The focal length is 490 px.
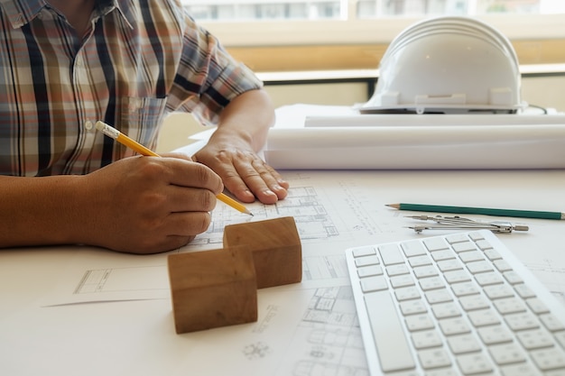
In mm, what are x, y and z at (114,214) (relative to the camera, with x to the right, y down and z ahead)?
(-180, 28, 529)

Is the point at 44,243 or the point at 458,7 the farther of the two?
the point at 458,7

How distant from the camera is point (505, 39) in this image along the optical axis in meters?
1.07

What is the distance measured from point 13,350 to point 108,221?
18 centimetres

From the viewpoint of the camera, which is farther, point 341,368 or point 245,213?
point 245,213

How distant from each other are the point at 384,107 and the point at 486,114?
23 cm

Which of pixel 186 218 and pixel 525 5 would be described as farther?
pixel 525 5

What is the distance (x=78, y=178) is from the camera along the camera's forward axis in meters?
0.56

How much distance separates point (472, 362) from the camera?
0.31 metres

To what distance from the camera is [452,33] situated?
3.44ft

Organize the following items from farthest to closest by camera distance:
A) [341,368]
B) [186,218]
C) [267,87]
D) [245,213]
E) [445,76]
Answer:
[267,87] > [445,76] > [245,213] > [186,218] > [341,368]

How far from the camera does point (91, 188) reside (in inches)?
21.4

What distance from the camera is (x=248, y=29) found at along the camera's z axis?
1996 millimetres

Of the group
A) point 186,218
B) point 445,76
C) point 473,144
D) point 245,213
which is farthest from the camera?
point 445,76

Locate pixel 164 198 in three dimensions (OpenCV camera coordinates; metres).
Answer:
(-0.13, 0.01, 0.53)

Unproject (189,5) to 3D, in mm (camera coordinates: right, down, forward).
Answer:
(-393, -775, 2096)

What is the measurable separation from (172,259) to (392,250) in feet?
0.68

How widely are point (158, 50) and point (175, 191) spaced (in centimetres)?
46

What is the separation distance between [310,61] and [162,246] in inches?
61.1

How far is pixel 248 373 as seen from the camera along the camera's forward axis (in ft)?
1.09

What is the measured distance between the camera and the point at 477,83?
3.39ft

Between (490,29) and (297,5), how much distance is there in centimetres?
115

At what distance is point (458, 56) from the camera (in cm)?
103
